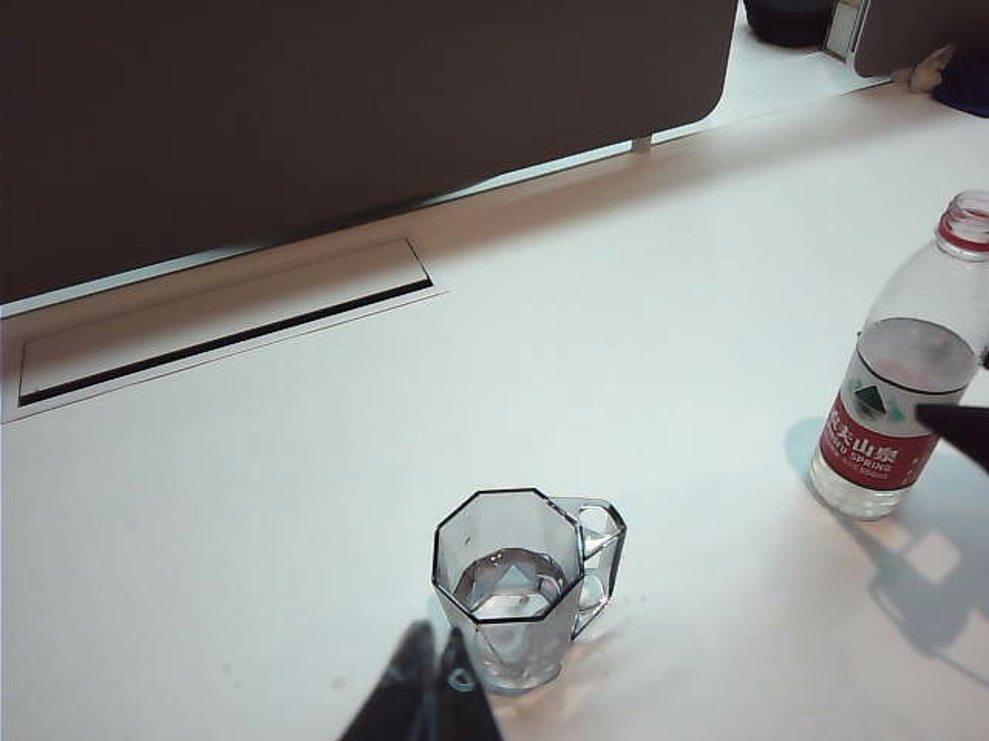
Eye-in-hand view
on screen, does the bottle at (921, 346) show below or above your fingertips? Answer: above
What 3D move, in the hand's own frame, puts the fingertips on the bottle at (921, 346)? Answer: 22.8 cm right, then 9.2 cm down, then 27.5 cm forward
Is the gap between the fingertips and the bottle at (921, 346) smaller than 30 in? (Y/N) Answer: Y
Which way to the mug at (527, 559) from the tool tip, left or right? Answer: right
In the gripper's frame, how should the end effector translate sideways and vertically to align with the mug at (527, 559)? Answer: 1.9 cm right, then 22.8 cm down
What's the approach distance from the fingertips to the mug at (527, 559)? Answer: 25.4 cm
